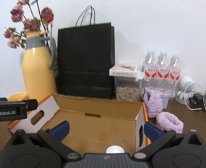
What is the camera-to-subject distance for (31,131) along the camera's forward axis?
0.27 m

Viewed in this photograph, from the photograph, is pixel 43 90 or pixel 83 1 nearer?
pixel 43 90

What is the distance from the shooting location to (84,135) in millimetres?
300

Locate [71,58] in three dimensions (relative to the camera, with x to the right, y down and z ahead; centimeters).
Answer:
(-13.7, -11.4, 48.2)

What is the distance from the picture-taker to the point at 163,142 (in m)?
0.06

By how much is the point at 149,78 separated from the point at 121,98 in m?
0.16

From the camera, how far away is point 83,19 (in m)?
0.51

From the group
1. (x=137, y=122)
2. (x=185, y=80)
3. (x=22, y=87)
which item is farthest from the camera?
(x=22, y=87)

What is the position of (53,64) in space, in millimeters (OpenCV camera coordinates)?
(-188, -78, 400)

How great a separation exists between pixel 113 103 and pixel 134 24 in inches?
14.87

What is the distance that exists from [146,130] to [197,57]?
1.887 ft

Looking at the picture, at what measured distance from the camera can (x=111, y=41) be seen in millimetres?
414

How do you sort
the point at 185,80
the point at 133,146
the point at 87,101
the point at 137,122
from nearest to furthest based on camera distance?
the point at 133,146 → the point at 137,122 → the point at 87,101 → the point at 185,80

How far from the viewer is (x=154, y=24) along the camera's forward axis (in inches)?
17.61

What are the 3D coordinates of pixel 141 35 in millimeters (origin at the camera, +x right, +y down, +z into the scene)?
(174, -230, 482)

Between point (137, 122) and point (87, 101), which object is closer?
point (137, 122)

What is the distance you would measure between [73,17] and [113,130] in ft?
1.84

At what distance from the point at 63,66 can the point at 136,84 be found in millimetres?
327

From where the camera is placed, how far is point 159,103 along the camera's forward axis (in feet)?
1.12

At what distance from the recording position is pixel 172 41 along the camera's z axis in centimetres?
45.0

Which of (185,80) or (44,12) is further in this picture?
(185,80)

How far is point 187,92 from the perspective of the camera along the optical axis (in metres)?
0.45

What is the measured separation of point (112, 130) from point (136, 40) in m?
0.41
